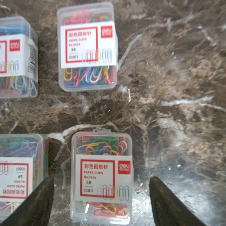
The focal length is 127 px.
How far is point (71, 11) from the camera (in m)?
0.114
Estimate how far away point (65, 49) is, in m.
0.109
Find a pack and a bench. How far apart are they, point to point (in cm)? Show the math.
Pack: at (101, 176), depth ~ 10.5 cm
Bench: at (195, 97), depth ~ 12.3 cm
Difference in the image plane ~ 11.1 cm
Depth difference = 12.3 - 10.5 = 1.8 cm
Total distance = sqrt(difference in the image plane**2 + depth difference**2) = sqrt(11.1**2 + 1.8**2) = 11.2 cm
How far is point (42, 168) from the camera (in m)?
0.117
